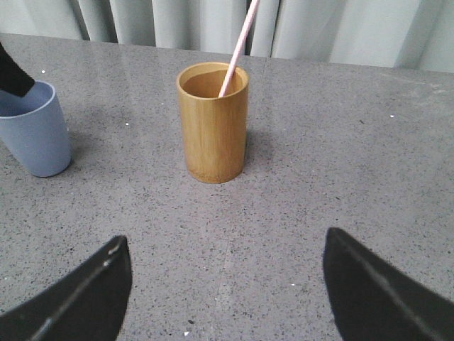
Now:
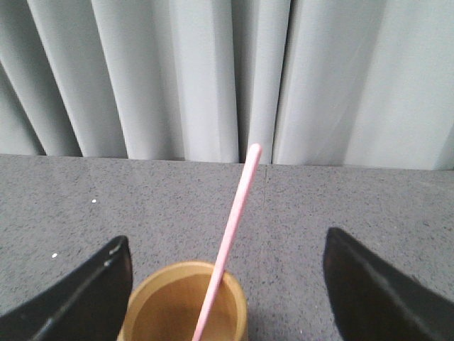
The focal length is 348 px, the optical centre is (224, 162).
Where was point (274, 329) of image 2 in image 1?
[261, 140]
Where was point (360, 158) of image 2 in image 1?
[339, 58]
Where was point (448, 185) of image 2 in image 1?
[401, 76]
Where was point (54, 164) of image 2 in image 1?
[96, 48]
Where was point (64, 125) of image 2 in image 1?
[106, 16]
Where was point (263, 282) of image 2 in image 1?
[257, 119]
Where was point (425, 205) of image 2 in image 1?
[381, 86]
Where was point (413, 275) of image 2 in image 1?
[360, 121]
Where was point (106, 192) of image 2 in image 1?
[141, 65]
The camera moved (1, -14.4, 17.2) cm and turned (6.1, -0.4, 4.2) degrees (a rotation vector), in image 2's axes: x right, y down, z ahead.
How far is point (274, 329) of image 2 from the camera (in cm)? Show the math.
Match in image 1: (261, 140)
Lens distortion: small
With the camera's turn undone = (261, 140) rotated by (-6.1, 0.4, -4.2) degrees = (263, 174)
Disparity in y = 174 - 329 = -155 px
Pixels from centre = 174 - 162 = 12 px
Depth = (focal length * move down - pixels from centre * move ahead) / disparity = (348 * (-14.4) - 12 * 17.2) / (-155) = (-5011.2 - 206.4) / (-155) = -5217.6 / (-155) = 33.7 cm
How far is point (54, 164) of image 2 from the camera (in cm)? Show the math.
Match in image 1: (96, 48)
Lens distortion: small
With the camera's turn undone = (96, 48) rotated by (-6.1, 0.4, -4.2) degrees = (96, 97)
Disparity in y = 97 - 164 = -67 px
Pixels from centre = 97 - 162 = -65 px
Depth = (focal length * move down - pixels from centre * move ahead) / disparity = (348 * (-14.4) - (-65) * 17.2) / (-67) = (-5011.2 - (-1118)) / (-67) = -3893.2 / (-67) = 58.1 cm
